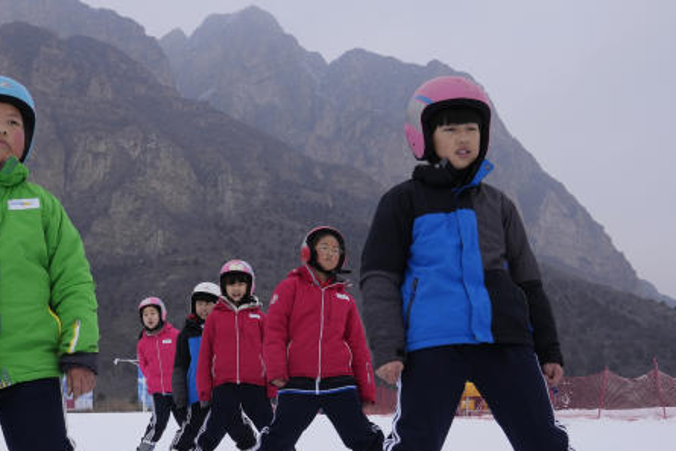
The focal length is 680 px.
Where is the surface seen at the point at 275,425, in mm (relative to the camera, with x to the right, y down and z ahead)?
(-442, 1433, 4739)

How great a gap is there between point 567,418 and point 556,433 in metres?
18.0

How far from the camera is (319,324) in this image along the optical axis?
4886 millimetres

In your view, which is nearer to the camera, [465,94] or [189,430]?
[465,94]

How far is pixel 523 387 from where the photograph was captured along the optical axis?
2.66m

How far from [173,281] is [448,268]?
77.3 metres

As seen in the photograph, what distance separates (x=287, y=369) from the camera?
4882 mm

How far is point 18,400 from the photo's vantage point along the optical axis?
2.33m

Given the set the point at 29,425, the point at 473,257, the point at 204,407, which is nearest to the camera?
the point at 29,425

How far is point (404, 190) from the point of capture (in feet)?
9.76

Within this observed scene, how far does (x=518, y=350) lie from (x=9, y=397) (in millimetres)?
1960

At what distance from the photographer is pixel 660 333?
262 feet

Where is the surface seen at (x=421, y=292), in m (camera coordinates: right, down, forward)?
(0.32, 0.27, 2.77)

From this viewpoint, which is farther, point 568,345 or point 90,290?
point 568,345

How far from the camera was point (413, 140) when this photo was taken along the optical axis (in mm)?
3101

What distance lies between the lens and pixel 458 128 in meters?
2.99

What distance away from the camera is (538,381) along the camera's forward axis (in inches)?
107

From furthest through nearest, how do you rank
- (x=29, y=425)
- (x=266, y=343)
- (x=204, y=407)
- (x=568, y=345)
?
(x=568, y=345) → (x=204, y=407) → (x=266, y=343) → (x=29, y=425)

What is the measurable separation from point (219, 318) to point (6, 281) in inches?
141

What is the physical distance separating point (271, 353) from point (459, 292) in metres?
2.49

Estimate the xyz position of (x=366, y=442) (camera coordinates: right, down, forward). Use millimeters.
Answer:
(215, 1592, 4919)

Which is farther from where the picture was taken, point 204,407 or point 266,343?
point 204,407

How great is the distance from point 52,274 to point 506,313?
5.90 ft
